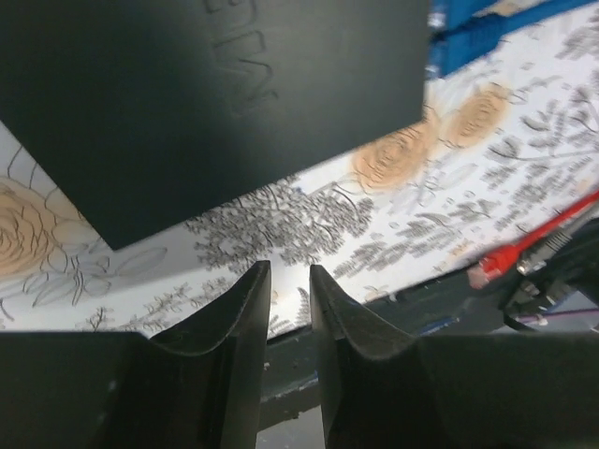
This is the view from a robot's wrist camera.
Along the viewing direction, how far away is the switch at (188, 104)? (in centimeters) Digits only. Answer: 9.5
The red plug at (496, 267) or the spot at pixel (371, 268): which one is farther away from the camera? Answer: red plug at (496, 267)
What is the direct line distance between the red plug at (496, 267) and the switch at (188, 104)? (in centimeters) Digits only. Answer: 22.6
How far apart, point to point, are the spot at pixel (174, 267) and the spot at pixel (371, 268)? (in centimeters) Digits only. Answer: 10.8
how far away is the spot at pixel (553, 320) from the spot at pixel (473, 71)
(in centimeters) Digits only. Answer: 38.1
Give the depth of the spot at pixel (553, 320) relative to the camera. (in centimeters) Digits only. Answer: 40.5
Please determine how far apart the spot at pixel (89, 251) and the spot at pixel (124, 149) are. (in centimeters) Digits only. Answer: 4.7
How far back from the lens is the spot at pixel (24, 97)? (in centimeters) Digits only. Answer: 8.3
